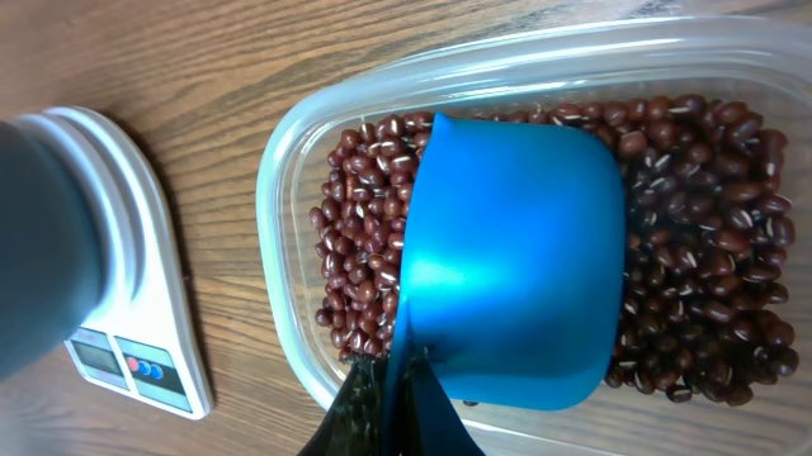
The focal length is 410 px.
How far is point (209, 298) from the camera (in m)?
0.273
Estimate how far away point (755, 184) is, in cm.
10.3
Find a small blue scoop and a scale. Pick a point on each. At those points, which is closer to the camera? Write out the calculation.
Small blue scoop: pixel (511, 266), depth: about 9.0 cm
Scale: pixel (131, 346), depth: about 29.4 cm
Compare the depths: 9.0 < 29.4
Closer: small blue scoop
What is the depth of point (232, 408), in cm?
29.2
